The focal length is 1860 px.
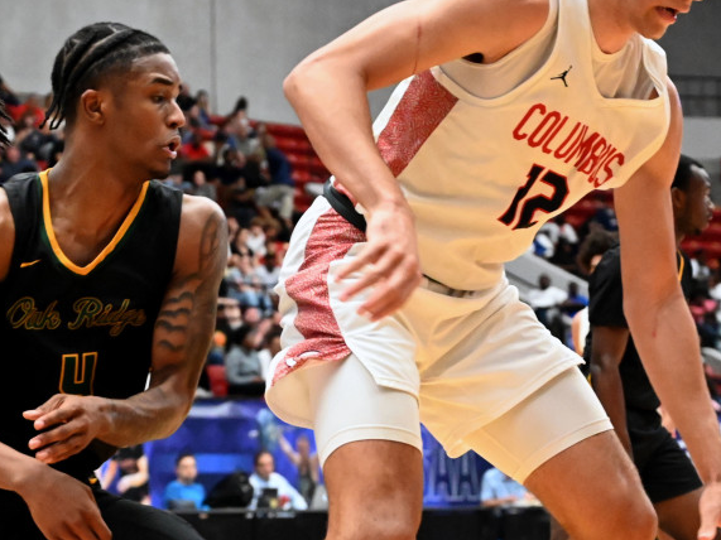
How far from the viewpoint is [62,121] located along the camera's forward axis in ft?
14.1

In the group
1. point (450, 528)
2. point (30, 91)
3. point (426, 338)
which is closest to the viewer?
point (426, 338)

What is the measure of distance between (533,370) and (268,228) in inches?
736

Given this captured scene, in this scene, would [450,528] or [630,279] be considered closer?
[630,279]

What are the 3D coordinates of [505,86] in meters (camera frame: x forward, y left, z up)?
(4.03, -0.31, 0.39)

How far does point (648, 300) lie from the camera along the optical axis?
4578mm

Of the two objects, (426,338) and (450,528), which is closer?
(426,338)

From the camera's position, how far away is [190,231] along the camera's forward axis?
4.24 meters

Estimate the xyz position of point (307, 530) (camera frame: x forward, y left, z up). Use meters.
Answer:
(15.08, 0.43, -2.12)

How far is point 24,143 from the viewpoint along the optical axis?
841 inches

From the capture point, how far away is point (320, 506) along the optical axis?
16.0 m

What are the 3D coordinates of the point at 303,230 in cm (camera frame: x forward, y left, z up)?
(425, 13, 9)

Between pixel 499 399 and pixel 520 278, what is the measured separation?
74.1 ft

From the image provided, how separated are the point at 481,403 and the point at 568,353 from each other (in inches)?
10.0

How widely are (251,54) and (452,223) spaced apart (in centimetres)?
2531

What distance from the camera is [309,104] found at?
356cm

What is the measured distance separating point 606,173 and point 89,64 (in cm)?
120

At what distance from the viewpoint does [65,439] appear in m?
3.83

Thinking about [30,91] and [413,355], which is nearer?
[413,355]

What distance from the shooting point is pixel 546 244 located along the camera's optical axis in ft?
89.3

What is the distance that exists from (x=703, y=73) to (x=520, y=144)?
32399mm

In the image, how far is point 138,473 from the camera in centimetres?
1451

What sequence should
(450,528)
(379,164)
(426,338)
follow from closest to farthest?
(379,164)
(426,338)
(450,528)
